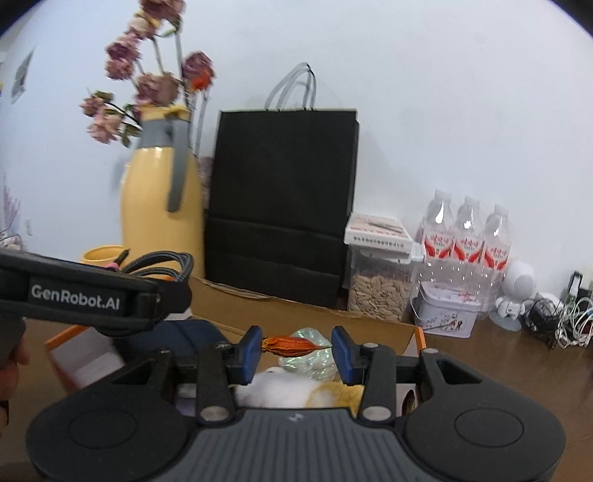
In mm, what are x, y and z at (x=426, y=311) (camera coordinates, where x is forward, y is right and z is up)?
(402, 206, -70)

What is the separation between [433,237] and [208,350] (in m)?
0.46

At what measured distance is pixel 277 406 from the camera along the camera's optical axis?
19.4cm

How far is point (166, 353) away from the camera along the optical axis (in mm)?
84

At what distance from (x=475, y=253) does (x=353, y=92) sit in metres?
0.38

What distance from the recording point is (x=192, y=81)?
0.30 m

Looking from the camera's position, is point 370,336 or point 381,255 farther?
point 381,255

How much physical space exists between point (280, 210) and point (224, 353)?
37.7cm

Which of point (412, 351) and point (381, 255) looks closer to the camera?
point (412, 351)

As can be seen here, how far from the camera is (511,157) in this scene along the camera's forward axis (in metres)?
0.39

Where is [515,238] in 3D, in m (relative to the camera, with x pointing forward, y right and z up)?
(0.436, 0.452, 0.060)

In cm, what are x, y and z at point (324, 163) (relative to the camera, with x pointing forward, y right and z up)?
(40.0, 4.2, 15.9)

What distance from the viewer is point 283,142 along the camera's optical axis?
0.42 metres

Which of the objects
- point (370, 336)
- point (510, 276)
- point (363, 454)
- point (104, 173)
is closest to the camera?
point (363, 454)

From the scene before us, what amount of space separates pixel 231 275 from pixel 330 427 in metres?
0.47

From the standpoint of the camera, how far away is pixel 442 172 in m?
0.45

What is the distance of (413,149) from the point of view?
1.490 ft

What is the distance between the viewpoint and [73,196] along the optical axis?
75.6cm

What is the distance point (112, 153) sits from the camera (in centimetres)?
64.9

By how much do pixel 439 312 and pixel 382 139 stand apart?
12.88 inches

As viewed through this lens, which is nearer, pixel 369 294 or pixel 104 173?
pixel 369 294

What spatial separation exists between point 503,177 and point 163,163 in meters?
0.60

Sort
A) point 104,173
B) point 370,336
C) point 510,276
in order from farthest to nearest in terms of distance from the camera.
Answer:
point 104,173
point 510,276
point 370,336
